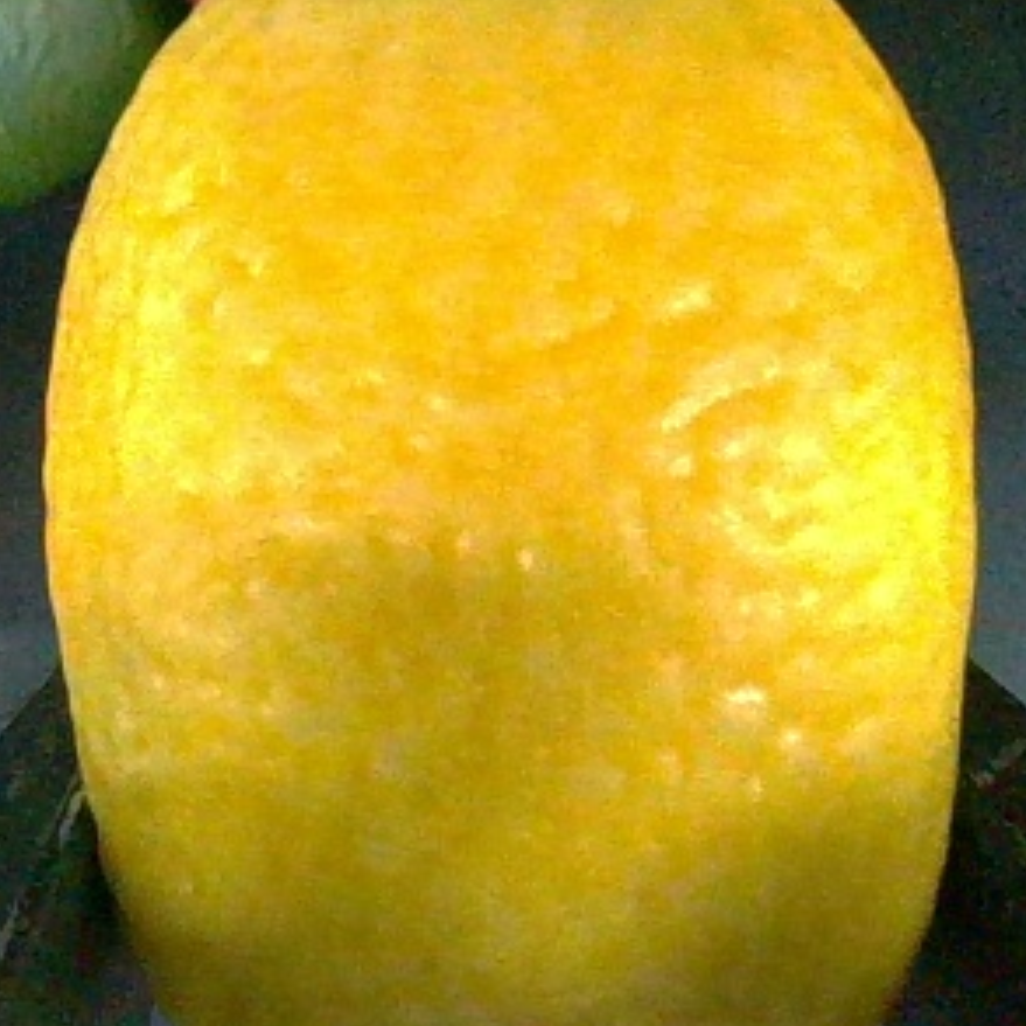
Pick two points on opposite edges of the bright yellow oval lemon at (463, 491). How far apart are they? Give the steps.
Physical size ≈ 4.9 cm
Opposite edges: (47, 491), (971, 491)
Apparent size = 971 - 47 = 924 px
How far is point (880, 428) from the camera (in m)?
0.067
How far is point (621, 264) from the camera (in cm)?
6.5
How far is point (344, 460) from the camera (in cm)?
6.5
